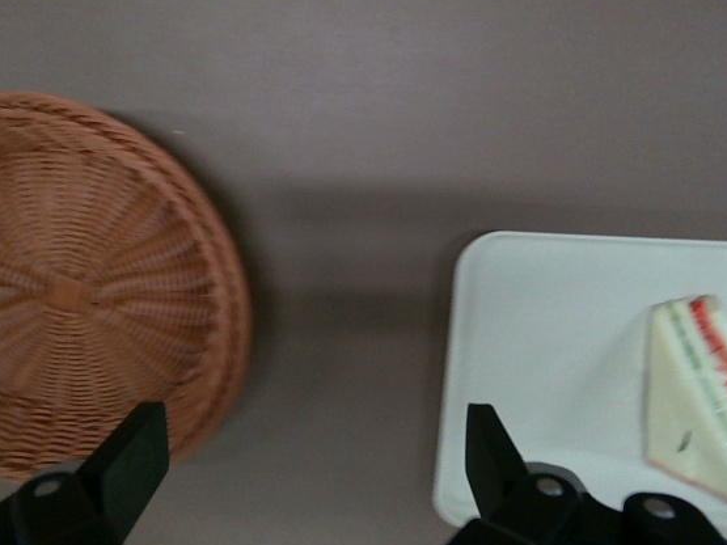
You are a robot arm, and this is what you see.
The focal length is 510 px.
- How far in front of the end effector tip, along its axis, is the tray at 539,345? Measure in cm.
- Around 23.7 cm to go.
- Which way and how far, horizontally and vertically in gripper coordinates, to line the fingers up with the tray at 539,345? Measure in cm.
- Go 15.9 cm right and 6.7 cm down.
